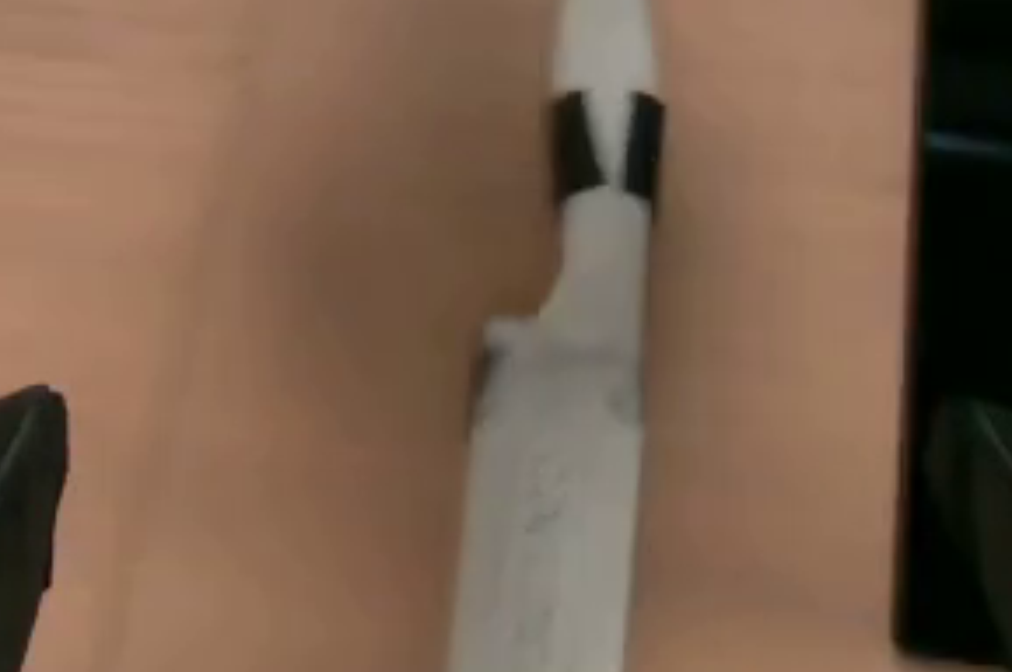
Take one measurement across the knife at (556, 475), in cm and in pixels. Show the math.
Actual size: about 4.4 cm
Edge pixels: (471, 468), (639, 482)
Size in the image = sqrt((639 - 471)^2 + (482 - 468)^2) = 169 px
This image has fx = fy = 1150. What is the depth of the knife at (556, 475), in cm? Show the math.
Depth = focal length * actual size / size in the image = 1150 * 4.4 / 169 = 29.9 cm
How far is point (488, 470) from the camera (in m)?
0.301
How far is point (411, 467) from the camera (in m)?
0.310
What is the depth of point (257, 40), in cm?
36.1
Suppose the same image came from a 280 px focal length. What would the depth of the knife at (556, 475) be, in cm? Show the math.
Depth = focal length * actual size / size in the image = 280 * 4.4 / 169 = 7.3 cm
